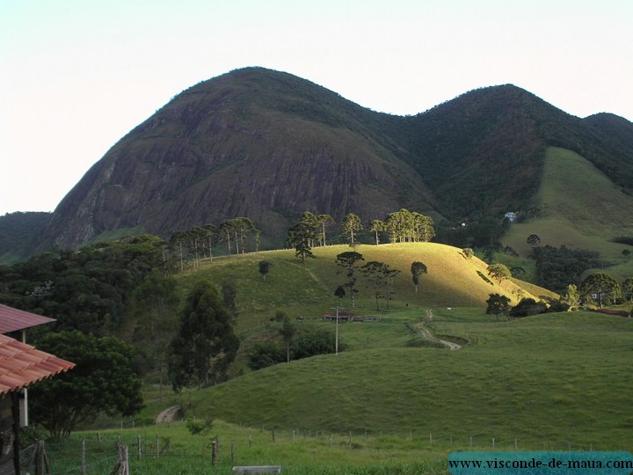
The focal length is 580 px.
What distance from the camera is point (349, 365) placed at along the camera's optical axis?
54188 millimetres

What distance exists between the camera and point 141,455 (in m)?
23.7

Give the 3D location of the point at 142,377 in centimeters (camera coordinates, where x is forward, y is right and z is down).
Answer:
(6888, -2062, 1666)

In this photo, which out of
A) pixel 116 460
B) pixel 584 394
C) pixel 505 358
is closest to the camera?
pixel 116 460

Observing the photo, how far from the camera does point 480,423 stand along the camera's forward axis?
120ft

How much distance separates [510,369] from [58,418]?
3340cm

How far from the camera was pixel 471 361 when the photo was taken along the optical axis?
50.7 metres

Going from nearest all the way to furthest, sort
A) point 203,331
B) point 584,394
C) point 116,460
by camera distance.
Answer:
point 116,460 < point 584,394 < point 203,331

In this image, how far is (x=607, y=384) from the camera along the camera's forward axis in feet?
131

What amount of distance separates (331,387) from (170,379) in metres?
23.4

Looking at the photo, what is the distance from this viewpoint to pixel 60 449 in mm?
25938

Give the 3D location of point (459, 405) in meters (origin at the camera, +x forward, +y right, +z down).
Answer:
(40.09, 9.88, 11.58)

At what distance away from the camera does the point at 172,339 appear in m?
65.9

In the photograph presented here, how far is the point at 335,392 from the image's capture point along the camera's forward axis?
46.3 metres

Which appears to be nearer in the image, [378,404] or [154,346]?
[378,404]

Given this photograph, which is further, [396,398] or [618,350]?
[618,350]

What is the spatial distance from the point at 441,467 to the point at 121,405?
834 inches

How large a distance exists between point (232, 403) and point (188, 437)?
16797 millimetres

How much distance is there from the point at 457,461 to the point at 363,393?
2699 centimetres

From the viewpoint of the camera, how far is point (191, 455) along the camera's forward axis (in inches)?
981

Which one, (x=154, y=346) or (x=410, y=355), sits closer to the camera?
(x=410, y=355)

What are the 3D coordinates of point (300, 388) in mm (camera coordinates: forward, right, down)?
(48875, -1371, 12708)

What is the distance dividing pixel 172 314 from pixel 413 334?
31932 mm
